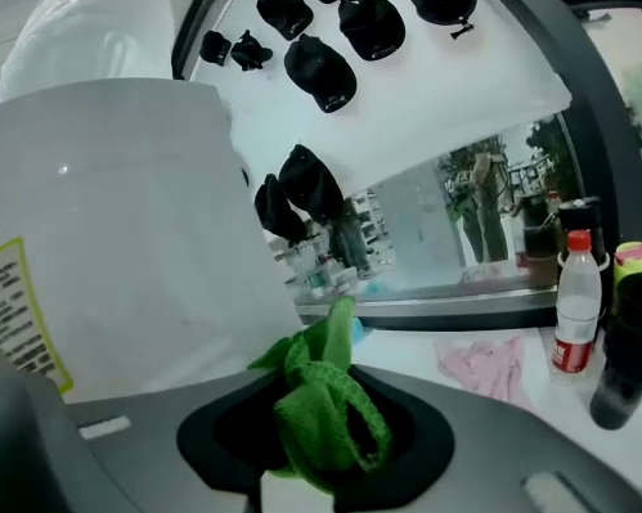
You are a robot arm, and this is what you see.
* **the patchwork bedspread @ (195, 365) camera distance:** no patchwork bedspread visible
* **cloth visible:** Y
